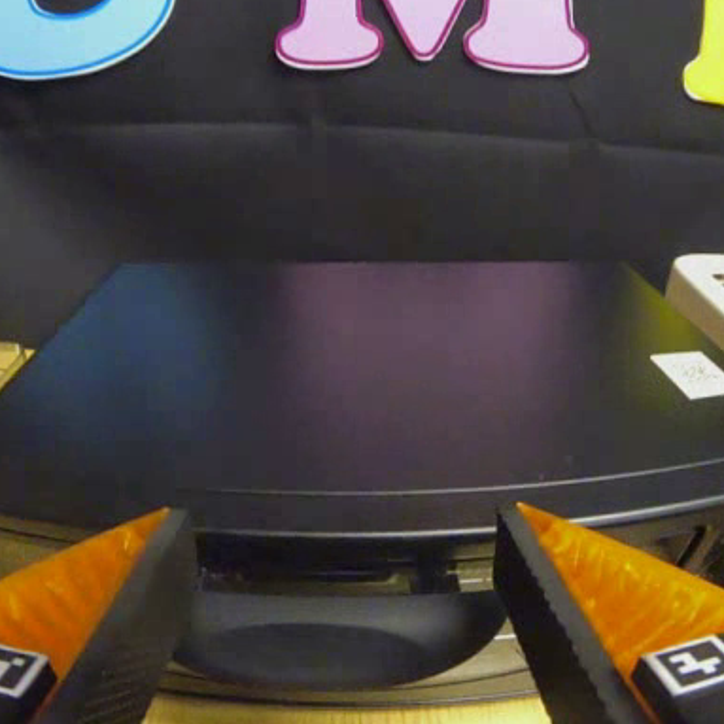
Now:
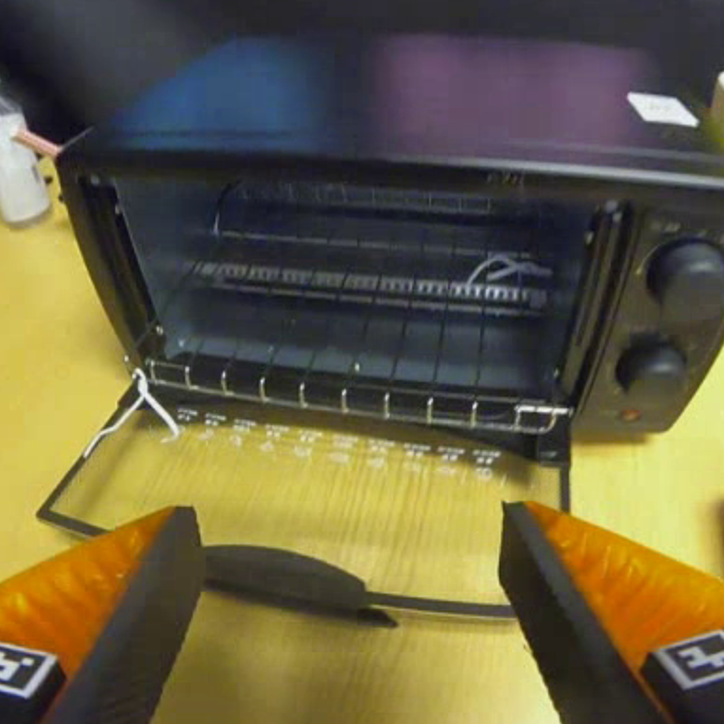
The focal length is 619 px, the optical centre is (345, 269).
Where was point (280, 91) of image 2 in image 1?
[214, 380]
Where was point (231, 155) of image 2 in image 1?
hidden
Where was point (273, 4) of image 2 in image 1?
[157, 182]
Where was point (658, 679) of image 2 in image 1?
on the gripper
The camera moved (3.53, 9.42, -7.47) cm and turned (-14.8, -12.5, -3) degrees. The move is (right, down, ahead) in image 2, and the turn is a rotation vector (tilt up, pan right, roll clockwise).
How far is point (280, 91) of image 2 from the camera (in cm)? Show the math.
Match in image 1: (214, 380)
Lens distortion: too large to triangulate
Depth ~ 31.6 cm
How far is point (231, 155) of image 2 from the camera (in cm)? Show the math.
Match in image 1: hidden, so can't triangulate
Depth ~ 25.7 cm
